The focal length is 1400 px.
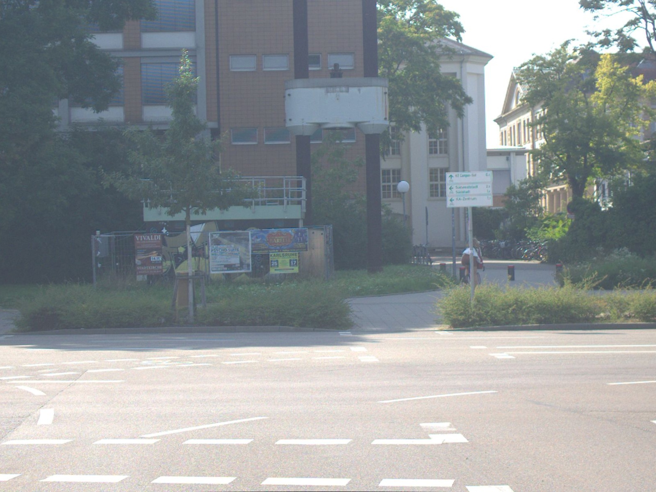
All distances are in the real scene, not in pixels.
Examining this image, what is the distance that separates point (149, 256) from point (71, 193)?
25.9ft

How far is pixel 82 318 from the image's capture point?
3189 cm

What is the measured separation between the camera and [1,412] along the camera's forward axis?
44.5 ft

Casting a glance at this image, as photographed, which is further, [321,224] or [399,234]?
[399,234]

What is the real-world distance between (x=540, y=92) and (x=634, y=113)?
4.79 metres

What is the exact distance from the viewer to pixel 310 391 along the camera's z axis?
1510cm

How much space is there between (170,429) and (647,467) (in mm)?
4102

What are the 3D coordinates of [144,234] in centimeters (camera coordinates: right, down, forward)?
(-654, -40, 4984)

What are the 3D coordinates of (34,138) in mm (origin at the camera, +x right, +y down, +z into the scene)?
(-8923, -3243, 42634)

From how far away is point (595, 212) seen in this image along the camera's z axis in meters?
64.7

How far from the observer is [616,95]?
2749 inches

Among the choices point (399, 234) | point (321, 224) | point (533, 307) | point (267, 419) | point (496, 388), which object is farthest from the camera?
point (399, 234)

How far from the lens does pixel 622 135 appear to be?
215ft

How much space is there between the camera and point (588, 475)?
29.1ft

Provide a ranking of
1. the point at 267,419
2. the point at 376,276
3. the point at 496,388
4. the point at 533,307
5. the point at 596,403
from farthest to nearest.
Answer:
the point at 376,276 > the point at 533,307 > the point at 496,388 > the point at 596,403 > the point at 267,419

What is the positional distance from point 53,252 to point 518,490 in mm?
42666

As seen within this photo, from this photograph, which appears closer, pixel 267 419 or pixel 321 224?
pixel 267 419

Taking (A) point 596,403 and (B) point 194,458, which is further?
(A) point 596,403

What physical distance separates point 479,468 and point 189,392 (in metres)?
6.64

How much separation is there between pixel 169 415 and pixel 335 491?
4686 mm

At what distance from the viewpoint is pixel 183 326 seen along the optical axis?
31.5 metres

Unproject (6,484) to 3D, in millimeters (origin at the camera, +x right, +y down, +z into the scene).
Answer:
(-2024, 1494, 8841)

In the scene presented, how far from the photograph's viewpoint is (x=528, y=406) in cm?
1277
